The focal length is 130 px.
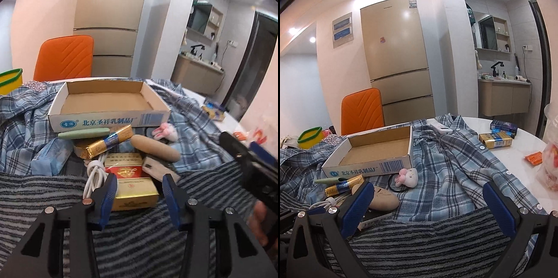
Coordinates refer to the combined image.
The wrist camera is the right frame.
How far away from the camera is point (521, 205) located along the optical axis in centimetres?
14.2

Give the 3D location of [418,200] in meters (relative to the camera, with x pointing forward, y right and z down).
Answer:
(0.214, -0.003, 0.107)

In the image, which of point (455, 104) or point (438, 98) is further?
point (438, 98)

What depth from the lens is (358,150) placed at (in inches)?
16.37

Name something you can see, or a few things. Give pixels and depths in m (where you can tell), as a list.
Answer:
- blue plaid shirt (445,171): 0.258 m
- pink plush hair tie (407,176)
- yellow tub (309,136)
- grey striped towel (428,241): 0.110 m
- orange chair (362,111): 0.732 m

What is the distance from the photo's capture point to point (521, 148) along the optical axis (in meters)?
0.279

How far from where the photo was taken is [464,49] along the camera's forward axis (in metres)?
0.991

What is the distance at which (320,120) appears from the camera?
8.723ft

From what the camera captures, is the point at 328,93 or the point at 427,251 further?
the point at 328,93

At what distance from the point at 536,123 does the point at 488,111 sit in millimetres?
861

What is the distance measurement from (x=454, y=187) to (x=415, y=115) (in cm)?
103.1

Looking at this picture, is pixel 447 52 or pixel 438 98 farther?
pixel 438 98

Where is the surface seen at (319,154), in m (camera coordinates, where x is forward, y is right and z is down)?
(0.374, -0.362, 0.051)

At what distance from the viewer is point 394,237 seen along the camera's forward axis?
0.395 ft

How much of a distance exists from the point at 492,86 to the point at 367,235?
146.8 cm

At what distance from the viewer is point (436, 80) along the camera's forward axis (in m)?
1.560

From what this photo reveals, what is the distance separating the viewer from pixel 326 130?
8.083ft

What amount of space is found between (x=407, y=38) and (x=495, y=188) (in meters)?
1.205
